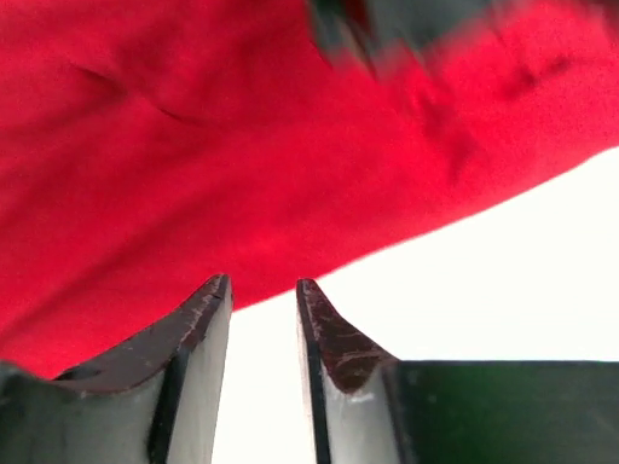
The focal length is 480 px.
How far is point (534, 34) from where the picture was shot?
240mm

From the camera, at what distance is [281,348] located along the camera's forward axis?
0.777 ft

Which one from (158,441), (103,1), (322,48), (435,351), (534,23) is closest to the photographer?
(158,441)

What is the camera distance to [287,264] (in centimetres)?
22.5

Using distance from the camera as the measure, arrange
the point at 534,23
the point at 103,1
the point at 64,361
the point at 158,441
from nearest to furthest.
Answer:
the point at 158,441, the point at 103,1, the point at 64,361, the point at 534,23

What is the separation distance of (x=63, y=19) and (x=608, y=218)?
0.301m

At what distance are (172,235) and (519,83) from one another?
0.185 metres

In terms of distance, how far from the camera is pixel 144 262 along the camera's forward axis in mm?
202

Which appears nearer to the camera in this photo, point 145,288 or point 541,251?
point 145,288

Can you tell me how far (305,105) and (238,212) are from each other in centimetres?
5.6

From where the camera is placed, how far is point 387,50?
4.11 inches

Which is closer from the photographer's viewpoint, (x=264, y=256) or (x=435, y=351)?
(x=264, y=256)

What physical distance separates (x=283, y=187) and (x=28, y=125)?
0.350ft

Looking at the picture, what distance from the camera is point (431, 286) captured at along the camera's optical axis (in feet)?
0.848

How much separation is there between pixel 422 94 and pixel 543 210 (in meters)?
0.102

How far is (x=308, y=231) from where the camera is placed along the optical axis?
225 mm

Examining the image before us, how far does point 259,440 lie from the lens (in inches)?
9.62

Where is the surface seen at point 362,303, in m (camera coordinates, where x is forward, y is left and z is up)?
(0.247, -0.027, -0.037)

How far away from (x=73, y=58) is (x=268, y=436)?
0.200 m

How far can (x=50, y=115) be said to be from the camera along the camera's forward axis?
0.582ft

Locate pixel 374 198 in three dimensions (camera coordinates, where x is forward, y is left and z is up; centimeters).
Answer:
(23.2, -3.1, 1.6)

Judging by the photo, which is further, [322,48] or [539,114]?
[539,114]

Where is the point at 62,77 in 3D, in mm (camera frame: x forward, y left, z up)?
(175, 95, 59)
